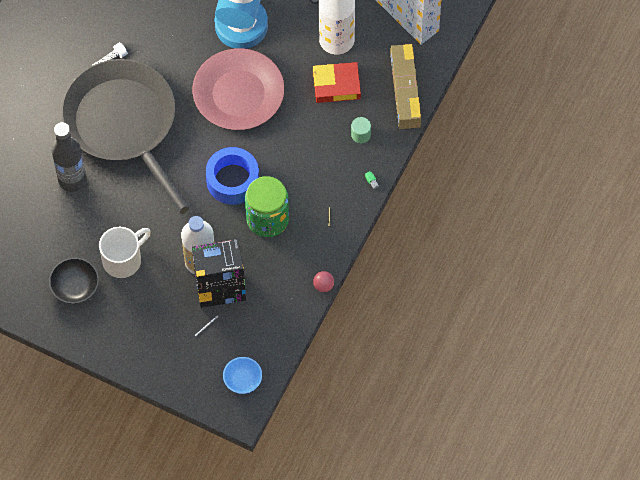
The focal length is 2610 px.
How far does the camera sit from the point at column 213, row 102 in centimetres? Say it as you would aloud.
Five hundred fifty-five centimetres
what is distance between the point at column 385, row 156 and the bowl at column 242, row 375
(Unit: centimetres) Say it as you would aloud.
Fifty-eight centimetres
Say the depth of the bolt at column 115, row 53. (Unit: centimetres) Say it as you would aloud.
Five hundred fifty-eight centimetres
How far off is the point at column 385, row 156 from whoever took this picture in centimetres? Say it as you would aloud.
Five hundred fifty centimetres
If you stretched a string from the pan at column 122, row 114 straight to the bottle at column 68, row 160, how long would it be in centimetres? Say it as you would aloud.
Twenty-four centimetres
how far away is the bottle at column 68, row 160 from the camera in this shot
(Unit: centimetres) Say it as you would aloud.
Five hundred thirty-four centimetres
What's the distance from my viewpoint to the bowl at column 242, row 375 in centimetres? Say it as you would aloud.
Five hundred twenty-nine centimetres
Depth estimate for the pan at column 122, row 114, please. (Unit: centimetres) Say it as you would aloud.
Five hundred fifty-four centimetres
